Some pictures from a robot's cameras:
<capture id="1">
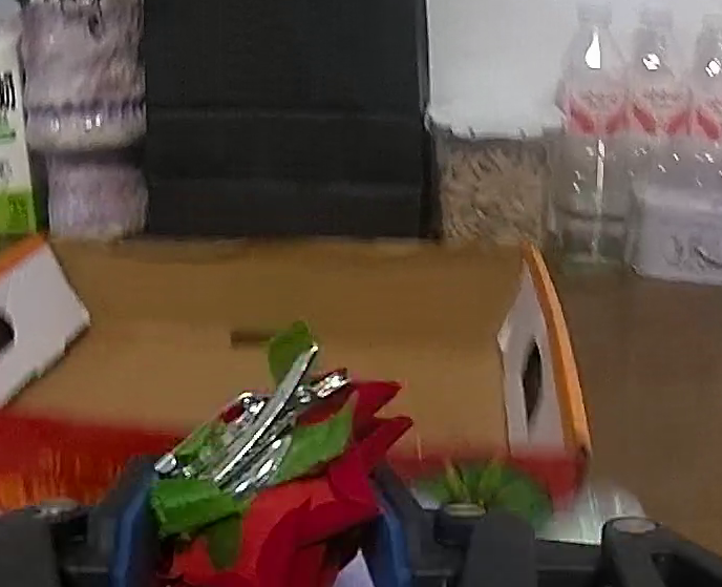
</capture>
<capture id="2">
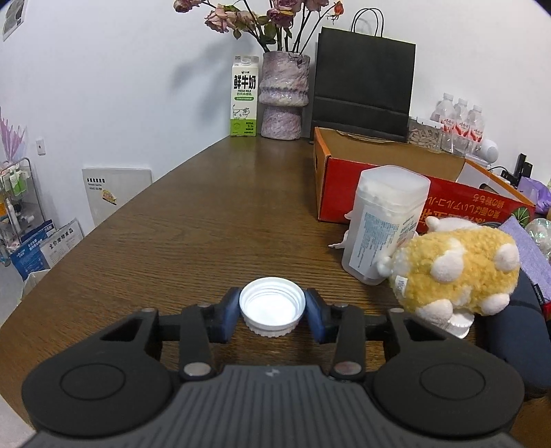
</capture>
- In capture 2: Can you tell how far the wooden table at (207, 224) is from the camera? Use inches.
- Somewhere near 10.3 inches.
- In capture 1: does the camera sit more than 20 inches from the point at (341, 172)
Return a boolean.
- True
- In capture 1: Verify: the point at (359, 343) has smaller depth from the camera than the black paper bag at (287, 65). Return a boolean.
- True
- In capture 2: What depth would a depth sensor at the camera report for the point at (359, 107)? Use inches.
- I'd say 22.7 inches.
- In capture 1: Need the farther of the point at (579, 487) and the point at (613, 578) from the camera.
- Probably the point at (579, 487).
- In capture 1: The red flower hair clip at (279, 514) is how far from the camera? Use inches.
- It's 4.4 inches away.
